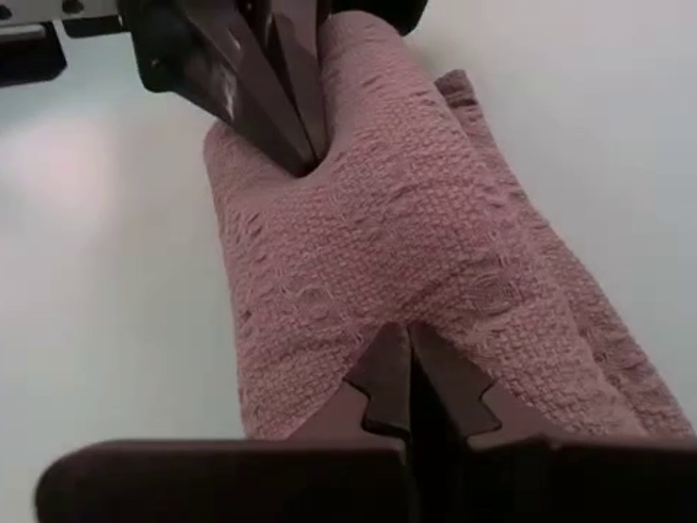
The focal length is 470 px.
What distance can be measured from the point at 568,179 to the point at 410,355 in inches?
4.72

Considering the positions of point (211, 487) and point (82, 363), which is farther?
point (82, 363)

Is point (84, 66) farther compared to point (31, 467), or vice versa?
point (84, 66)

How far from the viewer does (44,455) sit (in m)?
0.175

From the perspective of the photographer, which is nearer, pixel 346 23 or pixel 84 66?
pixel 346 23

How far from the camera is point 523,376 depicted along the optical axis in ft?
0.327

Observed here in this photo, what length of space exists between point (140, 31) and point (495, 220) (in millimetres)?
148

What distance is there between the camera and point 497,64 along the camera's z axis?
0.226 meters

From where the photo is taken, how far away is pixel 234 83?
16.2cm

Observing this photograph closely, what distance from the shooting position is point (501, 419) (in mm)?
62

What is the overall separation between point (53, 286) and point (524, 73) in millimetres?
249

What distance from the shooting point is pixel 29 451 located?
178 millimetres

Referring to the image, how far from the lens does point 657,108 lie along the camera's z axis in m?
0.177

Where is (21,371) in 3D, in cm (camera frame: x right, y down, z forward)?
(-14.3, 4.8, 20.6)

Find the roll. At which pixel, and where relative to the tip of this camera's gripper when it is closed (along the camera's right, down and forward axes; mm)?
[382,269], offset (-3, -17, 11)

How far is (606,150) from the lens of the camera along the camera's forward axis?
0.569ft

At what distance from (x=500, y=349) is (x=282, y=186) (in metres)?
0.084

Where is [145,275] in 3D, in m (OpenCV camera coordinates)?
(-0.093, 0.006, 0.216)
